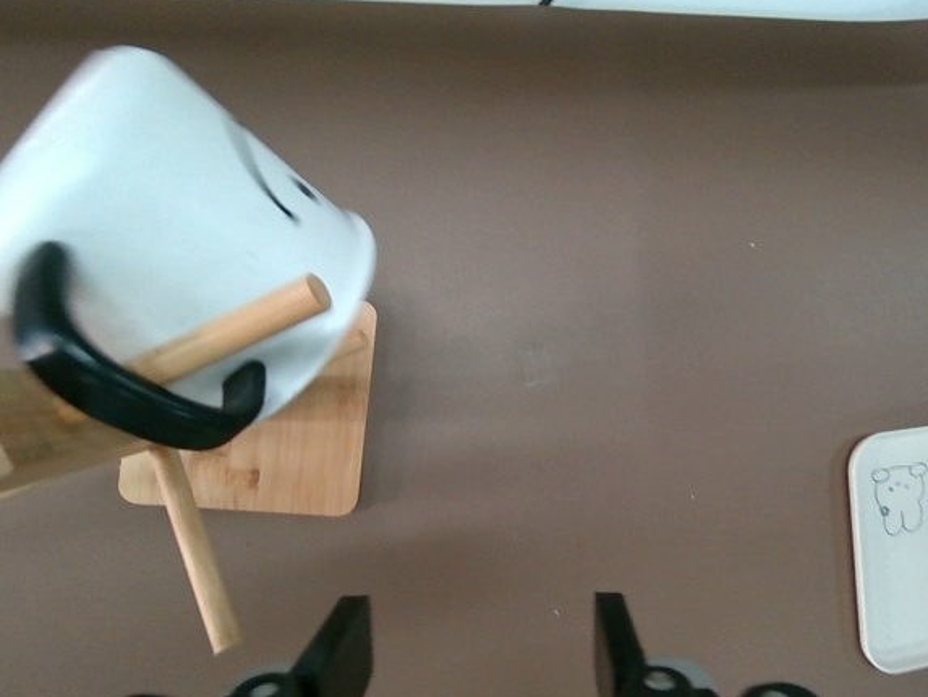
alignment move for the black handle located at (91, 381)?
a. left: 3in; down: 3in
b. right: 3in; down: 3in
c. left: 3in; up: 3in
d. right: 3in; up: 3in
=> c.
